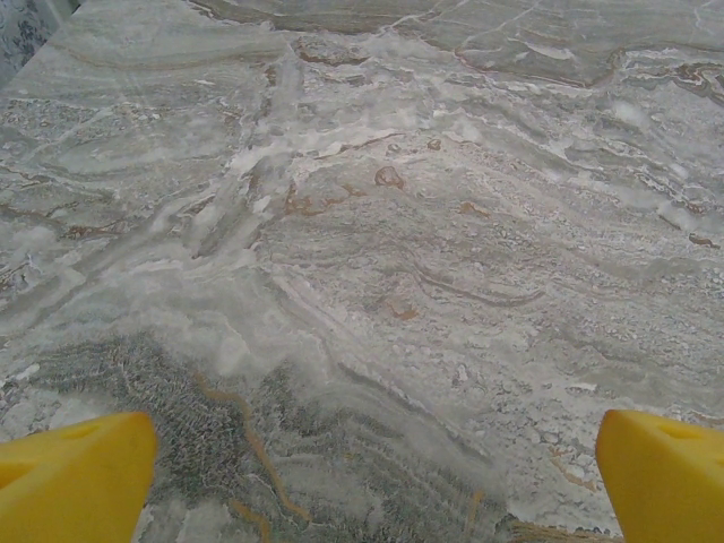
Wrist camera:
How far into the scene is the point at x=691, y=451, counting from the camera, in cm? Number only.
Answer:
7.0
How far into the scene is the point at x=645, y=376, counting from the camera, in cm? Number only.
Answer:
15.4
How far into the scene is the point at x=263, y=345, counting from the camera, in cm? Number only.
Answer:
16.4
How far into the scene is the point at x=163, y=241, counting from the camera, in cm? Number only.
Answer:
19.5
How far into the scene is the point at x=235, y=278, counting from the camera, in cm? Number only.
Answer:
18.2
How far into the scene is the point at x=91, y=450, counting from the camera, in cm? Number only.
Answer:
7.5
